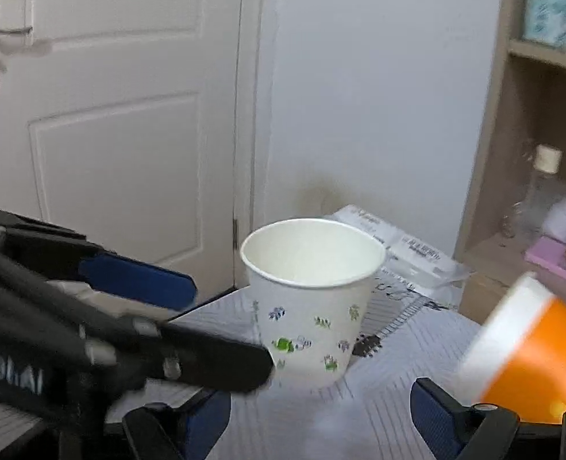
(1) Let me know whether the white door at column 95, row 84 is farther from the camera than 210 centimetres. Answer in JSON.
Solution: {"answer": false}
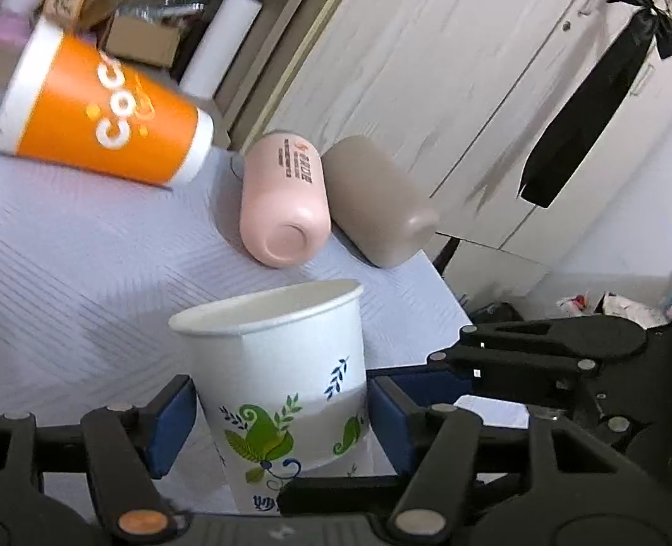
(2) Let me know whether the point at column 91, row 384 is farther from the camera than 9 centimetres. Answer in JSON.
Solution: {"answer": true}
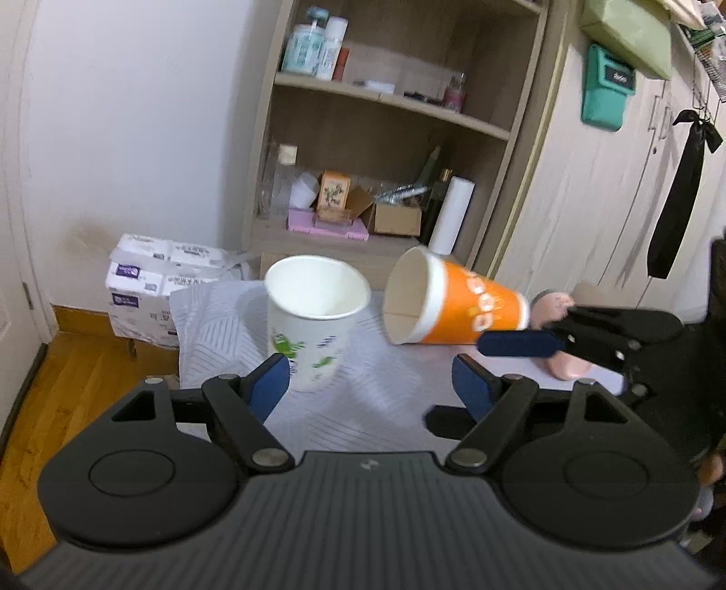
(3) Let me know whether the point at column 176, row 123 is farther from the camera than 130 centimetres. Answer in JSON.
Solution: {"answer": false}
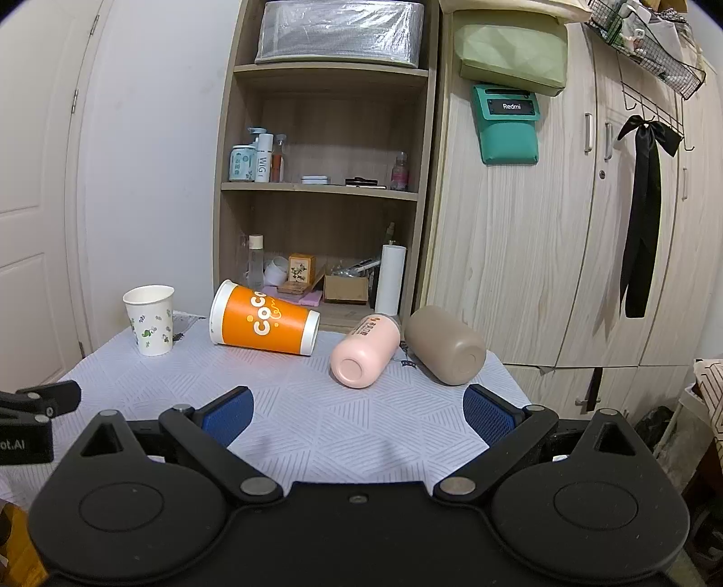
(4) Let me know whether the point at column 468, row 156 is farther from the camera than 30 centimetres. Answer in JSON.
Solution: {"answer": true}
